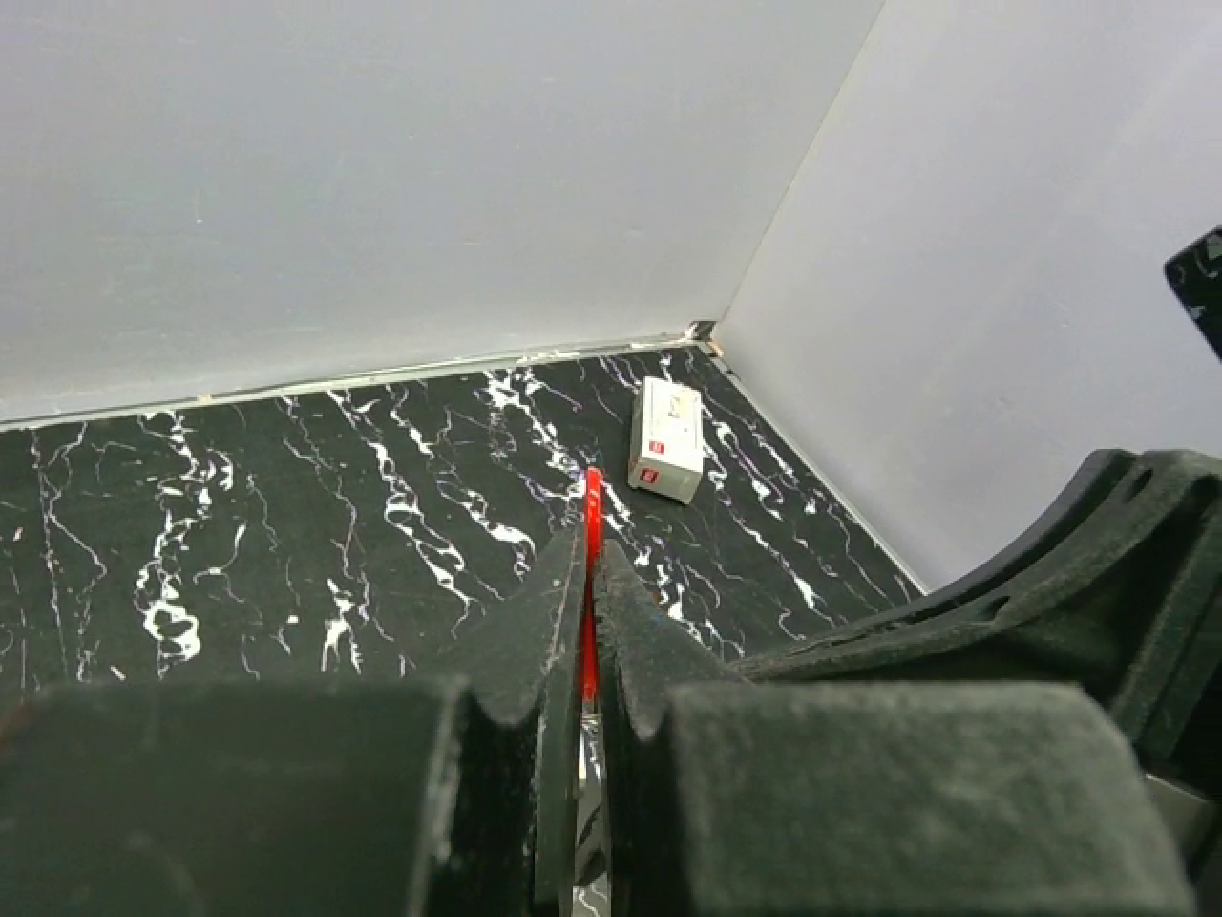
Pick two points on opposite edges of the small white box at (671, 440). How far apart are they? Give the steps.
Real span ≈ 6.0 cm
Edge pixels: (633, 437), (703, 443)
Span in the image = sqrt((703 - 633)^2 + (443 - 437)^2) = 70 px
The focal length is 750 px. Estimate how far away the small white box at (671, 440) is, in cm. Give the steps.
Distance from the camera = focal length * real span / span in the image = 750 * 6.0 / 70 = 64.3 cm
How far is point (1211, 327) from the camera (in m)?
0.160
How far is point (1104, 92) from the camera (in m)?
0.509
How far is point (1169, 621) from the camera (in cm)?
11.9
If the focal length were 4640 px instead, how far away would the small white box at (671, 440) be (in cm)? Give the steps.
Distance from the camera = focal length * real span / span in the image = 4640 * 6.0 / 70 = 397.7 cm
